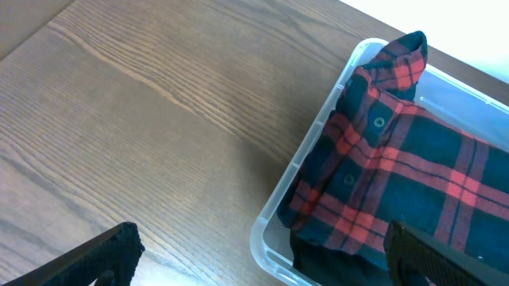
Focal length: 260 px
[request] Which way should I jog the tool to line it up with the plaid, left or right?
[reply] From what I can see, right.
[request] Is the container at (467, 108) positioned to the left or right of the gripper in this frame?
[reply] The answer is right.
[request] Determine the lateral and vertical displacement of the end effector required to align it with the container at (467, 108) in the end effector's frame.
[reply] Shift 24.3 cm to the right and 2.1 cm down.
